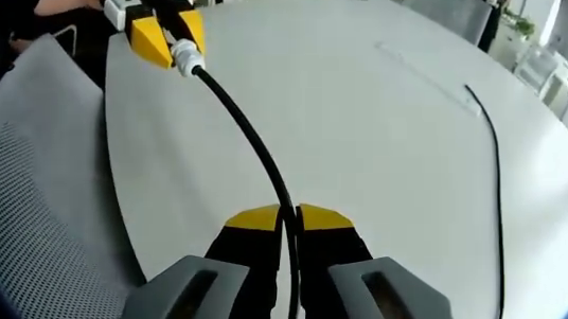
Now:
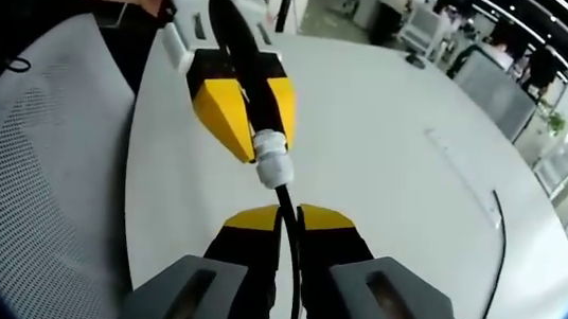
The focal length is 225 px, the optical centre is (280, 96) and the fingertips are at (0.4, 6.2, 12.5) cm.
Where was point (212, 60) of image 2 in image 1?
[137, 10]
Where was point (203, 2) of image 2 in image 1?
out of view
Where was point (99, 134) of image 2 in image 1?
[79, 128]
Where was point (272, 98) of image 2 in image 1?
[183, 22]
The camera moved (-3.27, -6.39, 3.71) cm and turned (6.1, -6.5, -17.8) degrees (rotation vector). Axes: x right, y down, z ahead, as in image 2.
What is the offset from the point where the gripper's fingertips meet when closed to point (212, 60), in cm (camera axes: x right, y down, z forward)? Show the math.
Match in image 1: (137, 10)
Lens distortion: too large to triangulate
Depth ≈ 13.1 cm
Right of the camera ≈ -4.1 cm
Down from the camera ≈ -2.2 cm
Offset = (right, down, depth) - fingertips = (-4.1, -2.2, 13.1) - (0.4, 6.2, 12.5) = (-4.5, -8.4, 0.6) cm
Between the fingers? no
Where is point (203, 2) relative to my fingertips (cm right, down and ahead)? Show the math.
Match in image 1: out of view, so can't triangulate
Depth ≈ 15.5 cm
Right of the camera ≈ -5.9 cm
Down from the camera ≈ -7.2 cm
Offset = (right, down, depth) - fingertips = (-5.9, -7.2, 15.5) - (0.4, 6.2, 12.5) = (-6.3, -13.4, 3.0) cm
Between the fingers? no
